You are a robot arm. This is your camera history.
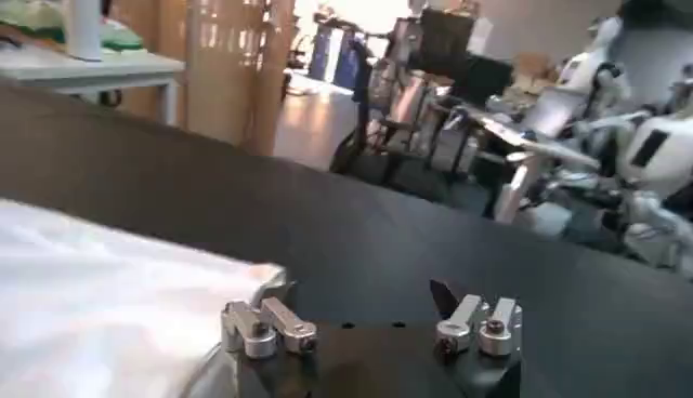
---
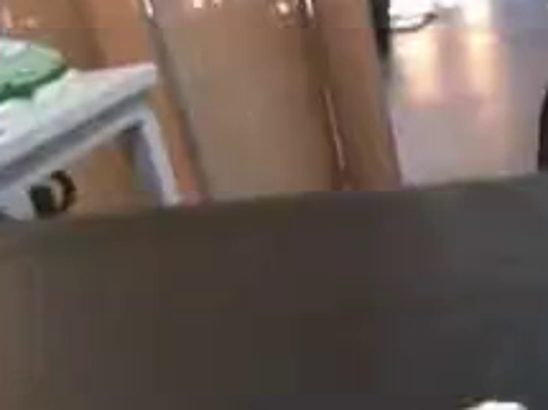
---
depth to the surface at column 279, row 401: 34.7 centimeters
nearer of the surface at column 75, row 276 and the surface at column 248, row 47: The surface at column 75, row 276
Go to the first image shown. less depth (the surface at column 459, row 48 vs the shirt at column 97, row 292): The shirt at column 97, row 292
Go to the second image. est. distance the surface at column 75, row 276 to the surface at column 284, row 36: 206.2 centimeters
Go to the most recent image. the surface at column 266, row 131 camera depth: 250.7 centimeters
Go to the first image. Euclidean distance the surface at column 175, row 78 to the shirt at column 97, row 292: 101.7 centimeters
